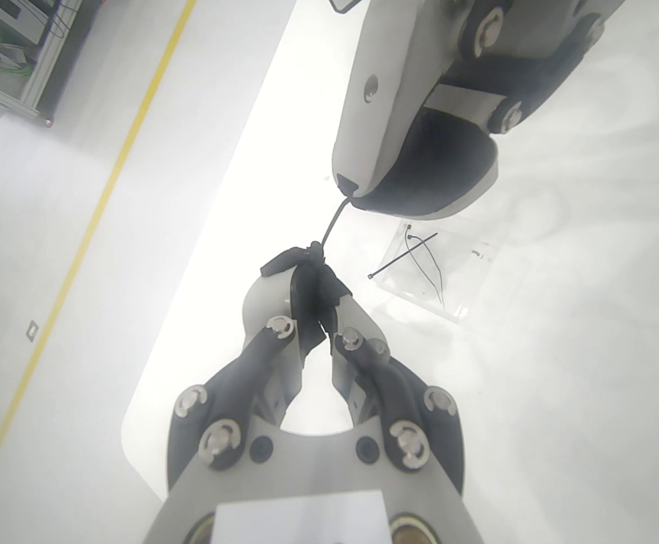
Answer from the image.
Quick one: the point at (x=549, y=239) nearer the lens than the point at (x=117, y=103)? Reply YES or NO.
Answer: YES.
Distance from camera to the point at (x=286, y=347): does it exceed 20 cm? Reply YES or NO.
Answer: NO.
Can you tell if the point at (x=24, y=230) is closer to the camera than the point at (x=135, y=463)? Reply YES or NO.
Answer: NO.
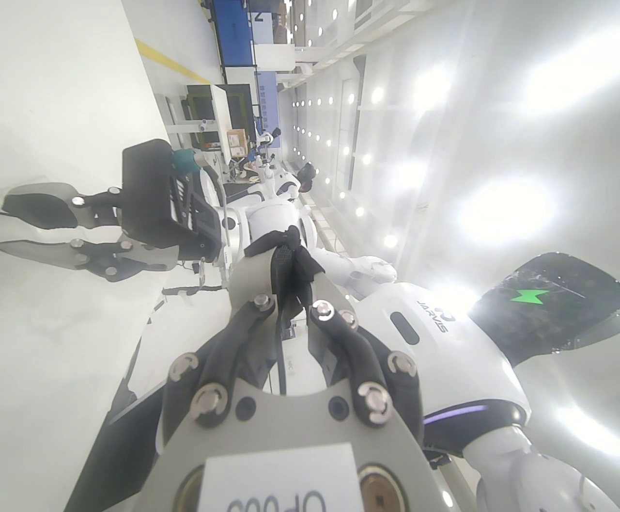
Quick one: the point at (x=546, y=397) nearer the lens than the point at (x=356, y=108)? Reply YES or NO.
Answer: YES.
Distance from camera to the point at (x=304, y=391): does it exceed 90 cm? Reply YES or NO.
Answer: NO.
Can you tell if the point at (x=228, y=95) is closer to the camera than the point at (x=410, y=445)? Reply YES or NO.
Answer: NO.
